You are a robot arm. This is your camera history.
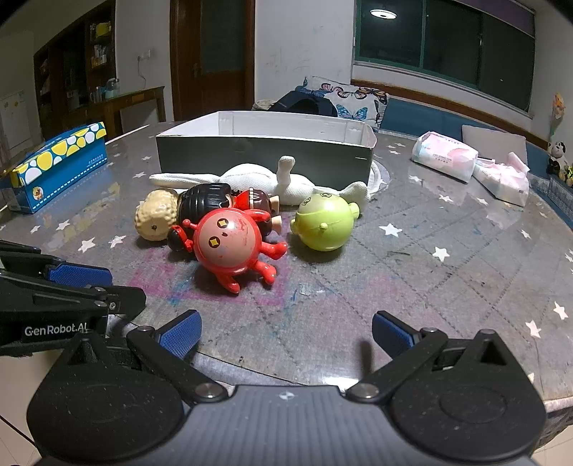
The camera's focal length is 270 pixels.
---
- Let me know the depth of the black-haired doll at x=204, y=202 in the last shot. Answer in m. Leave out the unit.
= 0.21
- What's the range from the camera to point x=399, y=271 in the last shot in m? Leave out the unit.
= 0.22
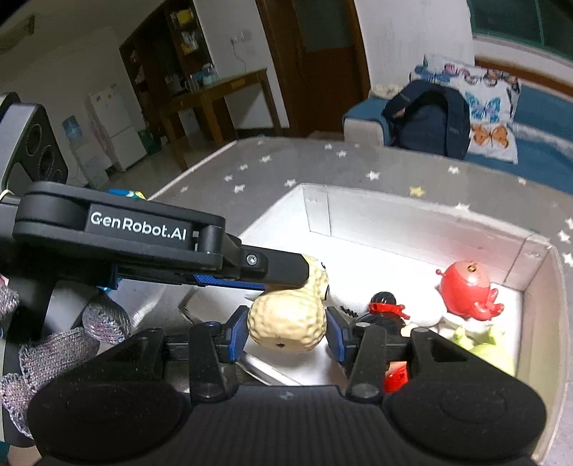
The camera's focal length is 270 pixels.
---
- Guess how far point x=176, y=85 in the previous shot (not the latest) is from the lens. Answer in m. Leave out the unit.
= 2.07
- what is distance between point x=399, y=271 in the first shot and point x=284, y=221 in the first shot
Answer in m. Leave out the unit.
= 0.13
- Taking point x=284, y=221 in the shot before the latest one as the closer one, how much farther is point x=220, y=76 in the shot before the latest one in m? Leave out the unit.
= 1.87
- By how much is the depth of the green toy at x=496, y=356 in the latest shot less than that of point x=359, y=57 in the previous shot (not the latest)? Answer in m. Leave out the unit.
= 1.95
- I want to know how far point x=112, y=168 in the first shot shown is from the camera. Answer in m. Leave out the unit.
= 0.43
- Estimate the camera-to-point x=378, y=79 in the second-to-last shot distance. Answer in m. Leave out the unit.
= 1.98
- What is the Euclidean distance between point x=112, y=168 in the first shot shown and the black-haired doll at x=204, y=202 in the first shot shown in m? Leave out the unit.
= 0.37
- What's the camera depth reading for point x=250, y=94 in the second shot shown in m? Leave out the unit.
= 2.36
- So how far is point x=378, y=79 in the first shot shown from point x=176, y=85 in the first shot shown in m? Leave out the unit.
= 1.91
